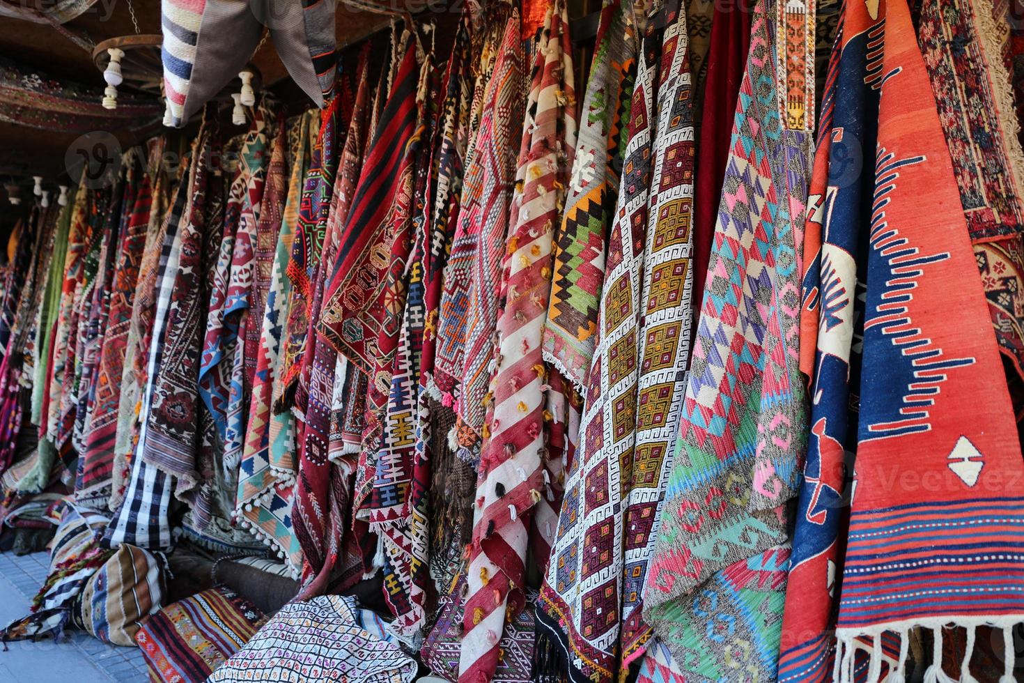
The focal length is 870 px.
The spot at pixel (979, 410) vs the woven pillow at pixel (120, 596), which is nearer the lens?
spot at pixel (979, 410)

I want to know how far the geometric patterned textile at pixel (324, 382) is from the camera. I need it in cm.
267

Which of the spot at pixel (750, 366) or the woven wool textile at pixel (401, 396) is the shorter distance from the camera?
spot at pixel (750, 366)

